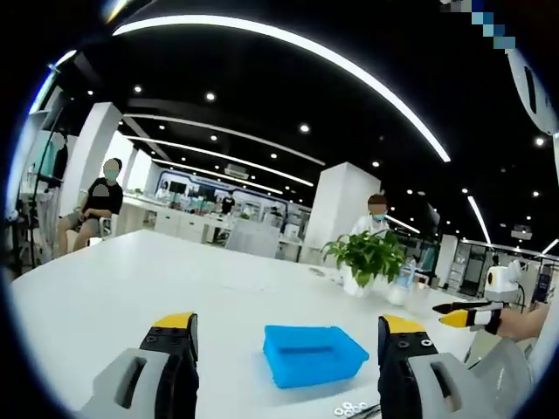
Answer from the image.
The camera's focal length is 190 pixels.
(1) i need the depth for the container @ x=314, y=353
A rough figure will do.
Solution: 0.31 m
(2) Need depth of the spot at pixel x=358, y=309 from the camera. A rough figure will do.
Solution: 0.62 m
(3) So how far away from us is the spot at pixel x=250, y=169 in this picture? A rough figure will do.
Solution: 5.13 m
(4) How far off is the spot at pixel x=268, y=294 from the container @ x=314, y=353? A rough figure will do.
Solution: 0.31 m
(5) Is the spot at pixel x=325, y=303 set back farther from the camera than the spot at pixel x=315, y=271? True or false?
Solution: false
